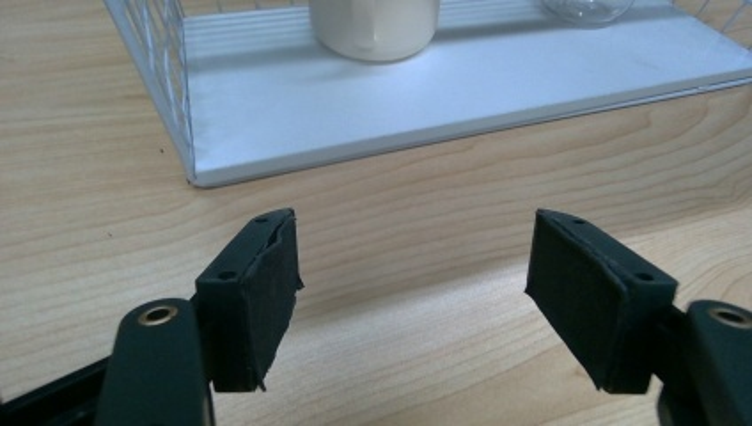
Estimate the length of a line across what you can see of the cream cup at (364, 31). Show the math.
Actual size ≈ 7.8 cm
Endpoints: (313, 31), (435, 31)
Size in pixels = 435 - 313 = 122 px
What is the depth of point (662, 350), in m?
0.066
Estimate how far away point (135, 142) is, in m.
0.212
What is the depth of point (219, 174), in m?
0.188
